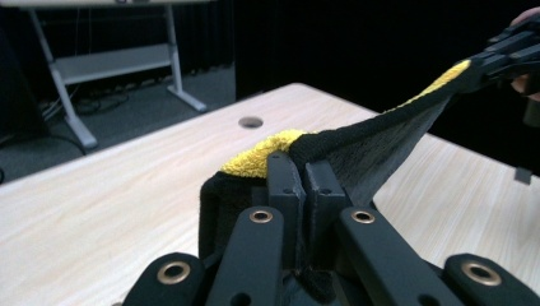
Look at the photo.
What's farther from the viewpoint: the spot at pixel (226,91) or the spot at pixel (469,75)?
Answer:
The spot at pixel (226,91)
What's the camera's distance to the spot at pixel (273,26), in centimetres? Roughly is fine.
Answer:
Roughly 137 cm
Report the depth value at the spot at pixel (196,41). Report lengths in centimetres. Roughly is fine.
Answer:
Roughly 258 cm
farther from camera: the spot at pixel (106,276) or the spot at pixel (485,202)?
Answer:
The spot at pixel (485,202)
Guess how far the spot at pixel (110,262) is from the lens. Report lengths in centimetres. Roughly is fine.
Answer:
Roughly 29 cm
